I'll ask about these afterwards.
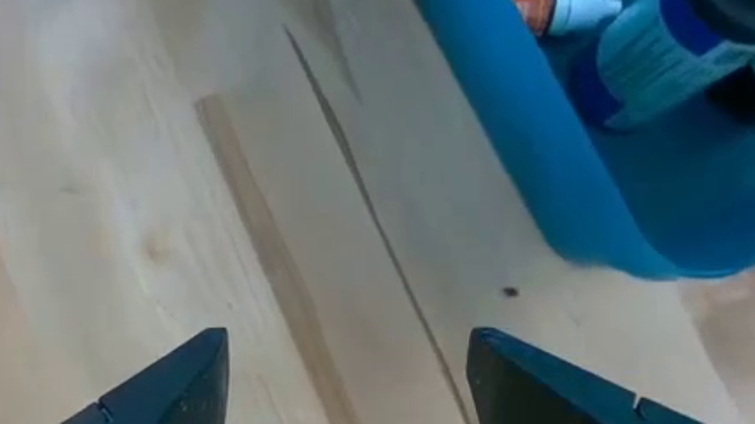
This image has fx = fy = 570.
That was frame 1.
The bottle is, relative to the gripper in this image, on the right.
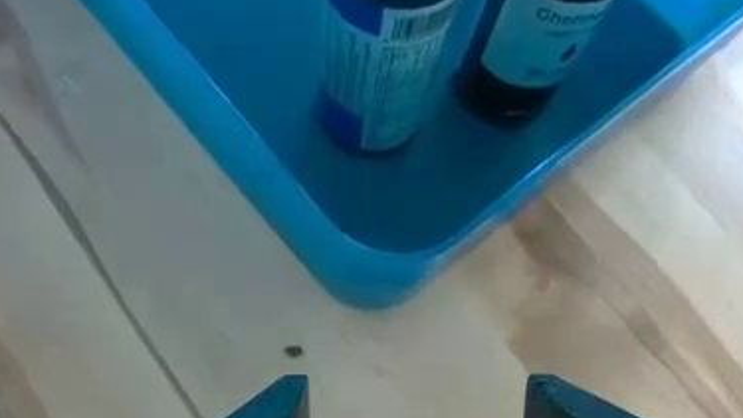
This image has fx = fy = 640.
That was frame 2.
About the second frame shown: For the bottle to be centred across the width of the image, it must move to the left.
